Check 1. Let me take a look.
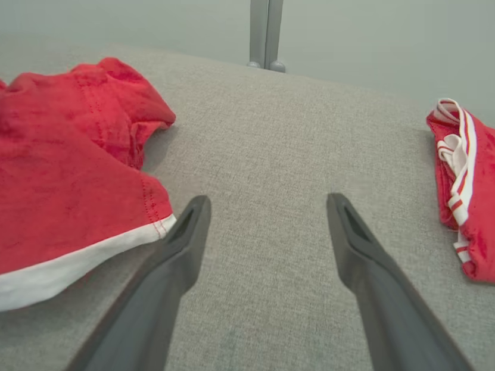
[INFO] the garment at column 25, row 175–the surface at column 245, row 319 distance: 14.2 cm
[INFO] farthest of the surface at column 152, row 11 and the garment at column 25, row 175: The surface at column 152, row 11
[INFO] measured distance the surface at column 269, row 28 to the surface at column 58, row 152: 59.4 cm
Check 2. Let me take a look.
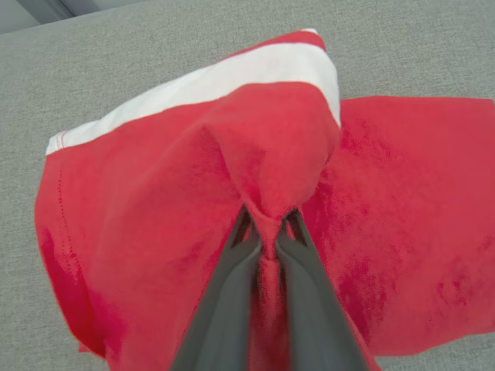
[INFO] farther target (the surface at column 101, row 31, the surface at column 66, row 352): The surface at column 101, row 31
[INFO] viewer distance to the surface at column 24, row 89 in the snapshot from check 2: 19.6 cm
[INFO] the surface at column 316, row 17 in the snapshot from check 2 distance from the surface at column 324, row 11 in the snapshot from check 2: 0.8 cm
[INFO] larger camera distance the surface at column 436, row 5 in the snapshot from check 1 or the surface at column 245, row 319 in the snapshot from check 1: The surface at column 436, row 5 in the snapshot from check 1
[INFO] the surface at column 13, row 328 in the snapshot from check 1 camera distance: 17.2 cm
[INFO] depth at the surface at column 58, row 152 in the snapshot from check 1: 16.0 cm
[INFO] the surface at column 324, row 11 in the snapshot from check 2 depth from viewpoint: 19.3 cm
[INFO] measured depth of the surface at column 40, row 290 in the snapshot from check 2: 17.4 cm
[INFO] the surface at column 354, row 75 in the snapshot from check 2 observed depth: 18.5 cm
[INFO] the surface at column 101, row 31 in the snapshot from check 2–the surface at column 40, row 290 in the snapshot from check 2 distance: 17.2 cm
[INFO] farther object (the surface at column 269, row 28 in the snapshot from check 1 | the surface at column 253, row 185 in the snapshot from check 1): The surface at column 269, row 28 in the snapshot from check 1
